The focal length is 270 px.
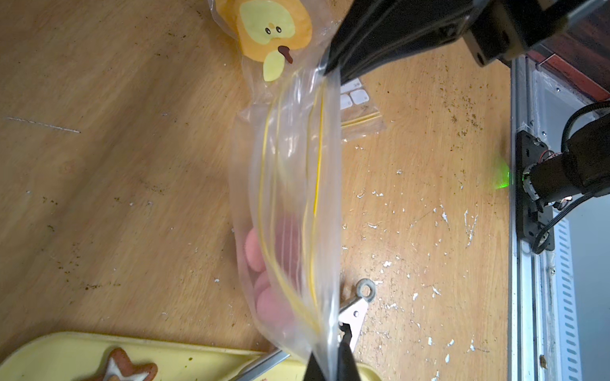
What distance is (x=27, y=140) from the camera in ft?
0.830

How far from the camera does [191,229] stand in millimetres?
264

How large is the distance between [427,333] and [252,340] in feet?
0.657

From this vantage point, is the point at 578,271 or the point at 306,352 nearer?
the point at 306,352

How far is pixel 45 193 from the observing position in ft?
0.798

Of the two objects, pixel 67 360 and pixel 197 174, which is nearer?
pixel 67 360

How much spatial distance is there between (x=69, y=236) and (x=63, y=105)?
11.7 centimetres

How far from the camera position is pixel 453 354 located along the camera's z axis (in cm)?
29.7

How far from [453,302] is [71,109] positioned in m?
0.454

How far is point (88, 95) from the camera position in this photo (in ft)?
0.917

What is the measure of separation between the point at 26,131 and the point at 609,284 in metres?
0.802

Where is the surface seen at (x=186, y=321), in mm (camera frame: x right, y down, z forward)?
(-102, 108, 238)

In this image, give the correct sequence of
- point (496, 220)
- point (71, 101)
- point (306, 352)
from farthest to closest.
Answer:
1. point (496, 220)
2. point (71, 101)
3. point (306, 352)

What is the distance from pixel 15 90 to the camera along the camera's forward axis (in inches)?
10.40

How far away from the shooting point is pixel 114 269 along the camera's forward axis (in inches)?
9.35

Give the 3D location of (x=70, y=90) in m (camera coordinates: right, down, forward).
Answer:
(-0.218, -0.087, 0.277)

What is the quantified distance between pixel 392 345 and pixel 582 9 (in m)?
0.290

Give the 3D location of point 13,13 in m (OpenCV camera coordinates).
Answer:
(-0.272, -0.155, 0.286)

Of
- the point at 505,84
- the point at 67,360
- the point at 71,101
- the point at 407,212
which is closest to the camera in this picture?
the point at 67,360

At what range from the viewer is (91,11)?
309mm

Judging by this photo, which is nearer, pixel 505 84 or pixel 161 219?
pixel 161 219

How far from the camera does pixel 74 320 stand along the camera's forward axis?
219 mm

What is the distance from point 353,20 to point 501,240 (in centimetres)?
39.4
